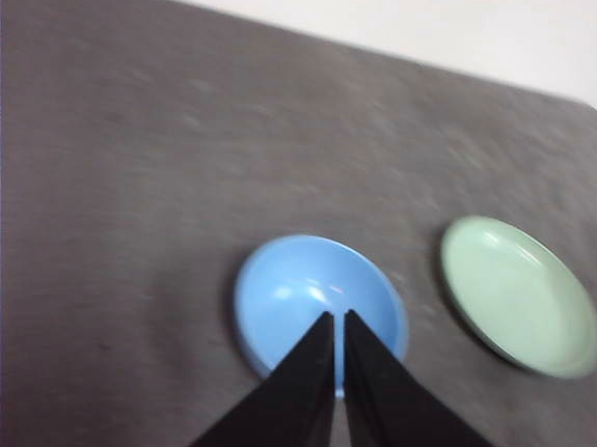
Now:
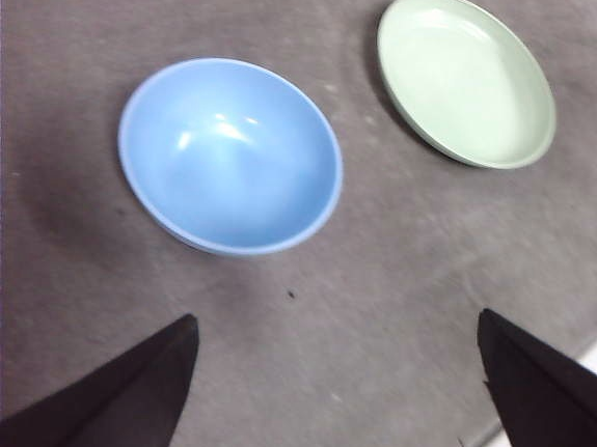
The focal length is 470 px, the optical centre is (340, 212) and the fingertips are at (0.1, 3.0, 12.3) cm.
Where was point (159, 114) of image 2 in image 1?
[270, 272]
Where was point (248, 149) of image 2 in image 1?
[330, 312]
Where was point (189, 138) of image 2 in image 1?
[286, 294]
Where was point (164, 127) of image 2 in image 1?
[270, 282]
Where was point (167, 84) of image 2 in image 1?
[283, 249]
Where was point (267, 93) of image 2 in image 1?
[355, 270]
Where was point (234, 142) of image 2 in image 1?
[320, 304]
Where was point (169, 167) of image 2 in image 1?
[266, 313]
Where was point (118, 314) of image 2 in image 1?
[185, 428]
